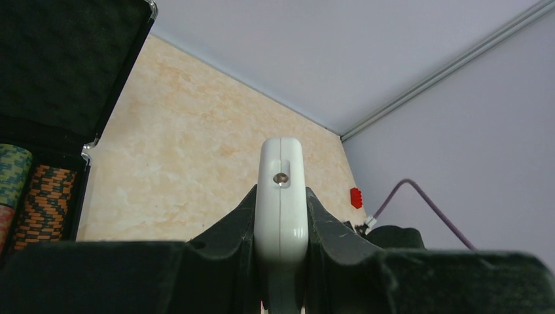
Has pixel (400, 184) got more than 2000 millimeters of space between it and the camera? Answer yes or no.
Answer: no
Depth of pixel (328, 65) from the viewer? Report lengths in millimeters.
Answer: approximately 837 millimeters
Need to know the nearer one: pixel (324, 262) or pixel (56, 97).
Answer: pixel (324, 262)
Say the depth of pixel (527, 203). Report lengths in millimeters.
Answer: approximately 694 millimeters
